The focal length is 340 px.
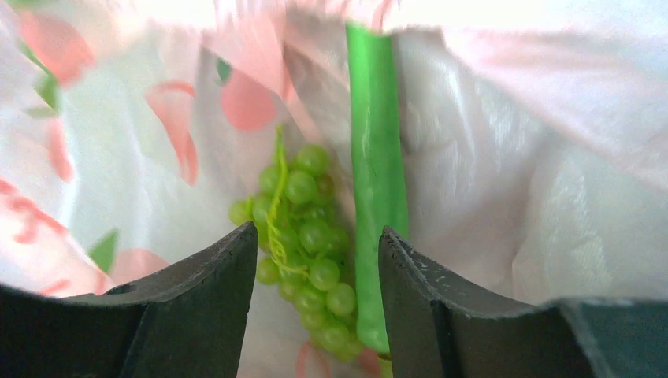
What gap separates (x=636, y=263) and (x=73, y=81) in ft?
1.345

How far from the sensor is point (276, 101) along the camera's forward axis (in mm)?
224

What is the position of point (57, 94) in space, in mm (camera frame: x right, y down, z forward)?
(-236, -83, 287)

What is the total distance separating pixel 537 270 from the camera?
0.196 meters

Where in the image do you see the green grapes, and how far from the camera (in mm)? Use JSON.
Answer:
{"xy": [303, 228], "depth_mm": 200}

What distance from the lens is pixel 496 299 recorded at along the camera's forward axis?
7.4cm

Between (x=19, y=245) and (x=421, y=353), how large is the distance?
0.445 m

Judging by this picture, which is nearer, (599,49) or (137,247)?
(599,49)

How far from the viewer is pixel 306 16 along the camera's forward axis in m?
0.205

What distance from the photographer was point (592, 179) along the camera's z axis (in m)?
0.177

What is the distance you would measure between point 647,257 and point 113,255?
0.391 m

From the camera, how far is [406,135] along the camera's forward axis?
0.664ft

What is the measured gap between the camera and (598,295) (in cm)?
18.9

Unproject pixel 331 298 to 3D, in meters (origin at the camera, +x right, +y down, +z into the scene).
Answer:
(-0.001, 0.062, 0.197)

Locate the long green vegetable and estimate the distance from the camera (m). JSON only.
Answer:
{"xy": [374, 157], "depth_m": 0.181}

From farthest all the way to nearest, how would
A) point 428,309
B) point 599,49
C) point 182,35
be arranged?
point 182,35
point 599,49
point 428,309

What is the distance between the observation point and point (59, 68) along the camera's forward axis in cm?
27.9

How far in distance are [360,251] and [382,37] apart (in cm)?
11.6

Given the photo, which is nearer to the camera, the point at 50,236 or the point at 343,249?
the point at 343,249
